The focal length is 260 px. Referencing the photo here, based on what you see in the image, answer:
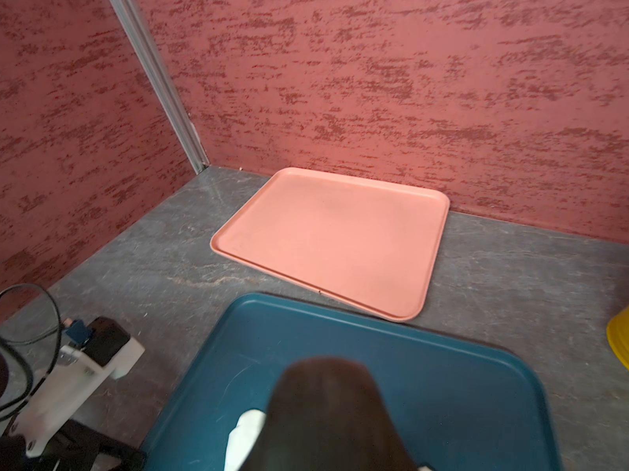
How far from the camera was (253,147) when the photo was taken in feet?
2.159

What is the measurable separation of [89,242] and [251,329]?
48.9cm

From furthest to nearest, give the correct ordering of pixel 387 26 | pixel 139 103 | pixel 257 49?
1. pixel 139 103
2. pixel 257 49
3. pixel 387 26

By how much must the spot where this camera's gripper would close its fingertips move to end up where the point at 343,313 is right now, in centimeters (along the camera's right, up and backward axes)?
(3.4, -4.6, -25.3)

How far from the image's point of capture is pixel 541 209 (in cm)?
41.0

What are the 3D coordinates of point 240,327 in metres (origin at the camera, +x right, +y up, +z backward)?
(-0.101, -0.118, -0.371)

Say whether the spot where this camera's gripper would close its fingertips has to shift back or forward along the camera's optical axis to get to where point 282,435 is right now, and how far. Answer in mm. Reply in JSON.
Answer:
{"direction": "back", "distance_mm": 26}

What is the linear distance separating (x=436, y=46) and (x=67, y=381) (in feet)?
1.719

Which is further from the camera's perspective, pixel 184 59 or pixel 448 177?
pixel 184 59

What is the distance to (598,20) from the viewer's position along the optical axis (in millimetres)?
263

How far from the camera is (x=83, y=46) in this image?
0.522 meters

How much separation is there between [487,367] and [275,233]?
36.2 centimetres

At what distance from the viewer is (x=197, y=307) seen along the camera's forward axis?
1.358 ft

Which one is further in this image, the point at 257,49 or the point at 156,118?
the point at 156,118

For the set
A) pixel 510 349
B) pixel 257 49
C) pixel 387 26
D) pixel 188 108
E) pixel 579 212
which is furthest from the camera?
pixel 188 108

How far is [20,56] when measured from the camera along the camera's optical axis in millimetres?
459

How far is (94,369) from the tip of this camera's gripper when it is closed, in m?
0.249

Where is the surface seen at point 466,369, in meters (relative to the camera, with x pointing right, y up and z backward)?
(0.166, -0.137, -0.285)

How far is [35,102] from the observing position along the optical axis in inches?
19.16

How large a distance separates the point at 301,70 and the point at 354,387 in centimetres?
48.5

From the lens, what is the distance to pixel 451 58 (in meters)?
0.346

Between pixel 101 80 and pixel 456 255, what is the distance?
29.62 inches

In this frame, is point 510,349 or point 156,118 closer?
point 510,349

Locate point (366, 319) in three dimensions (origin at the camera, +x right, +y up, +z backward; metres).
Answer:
(0.068, -0.100, -0.338)

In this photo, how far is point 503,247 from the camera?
0.388 meters

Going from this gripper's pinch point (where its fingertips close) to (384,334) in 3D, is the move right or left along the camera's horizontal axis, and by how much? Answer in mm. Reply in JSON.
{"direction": "right", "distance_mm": 84}

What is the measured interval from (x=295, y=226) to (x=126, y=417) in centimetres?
33.5
